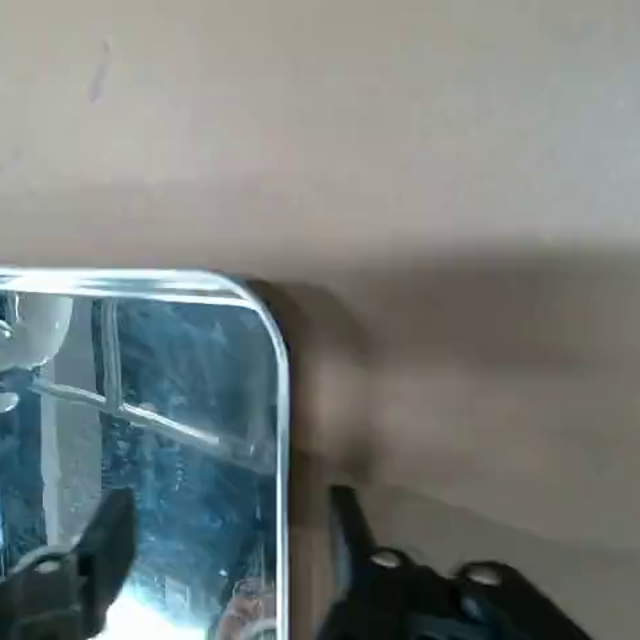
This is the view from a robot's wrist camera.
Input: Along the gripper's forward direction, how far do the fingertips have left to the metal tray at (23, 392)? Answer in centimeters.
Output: About 8.7 centimeters.
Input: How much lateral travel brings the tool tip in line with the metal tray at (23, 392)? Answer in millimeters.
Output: Roughly 104 millimeters left.
